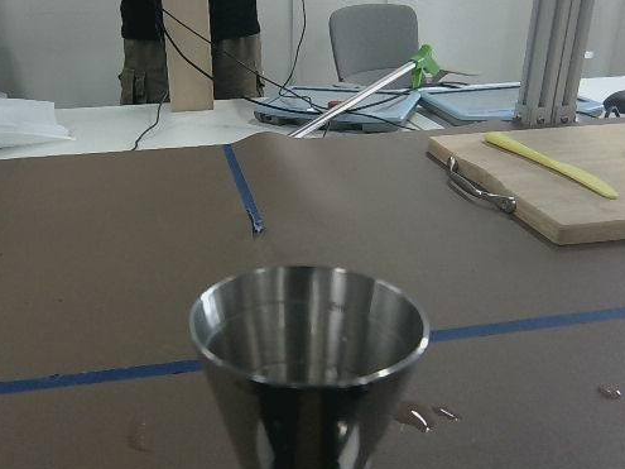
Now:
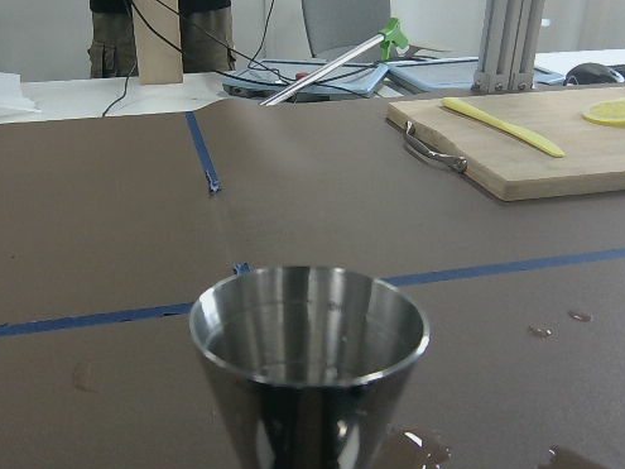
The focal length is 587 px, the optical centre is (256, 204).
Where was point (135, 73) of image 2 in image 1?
[167, 100]
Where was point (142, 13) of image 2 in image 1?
[174, 41]
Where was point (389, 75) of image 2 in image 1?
[421, 102]
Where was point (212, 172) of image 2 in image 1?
[254, 210]
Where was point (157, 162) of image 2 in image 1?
[198, 199]
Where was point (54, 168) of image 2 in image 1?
[96, 205]
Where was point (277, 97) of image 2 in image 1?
[310, 126]
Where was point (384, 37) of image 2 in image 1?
[416, 64]
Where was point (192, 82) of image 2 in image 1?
[223, 109]
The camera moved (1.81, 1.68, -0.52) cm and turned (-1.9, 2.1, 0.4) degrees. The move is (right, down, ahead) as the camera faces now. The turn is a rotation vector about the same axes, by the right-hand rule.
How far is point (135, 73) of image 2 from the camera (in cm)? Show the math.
In image 1: (167, 100)
Lens distortion: small
Corrected for the turn = (167, 100) rotated by (1.9, -2.1, -0.4) degrees = (143, 80)
Shift in x = 143 - 135 = 8 px, too small to triangulate
Depth by eye ≈ 135.2 cm
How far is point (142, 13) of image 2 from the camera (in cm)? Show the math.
In image 1: (174, 41)
Lens distortion: small
Corrected for the turn = (174, 41) rotated by (1.9, -2.1, -0.4) degrees = (150, 19)
Shift in x = 150 - 142 = 8 px, too small to triangulate
Depth by eye ≈ 119.9 cm
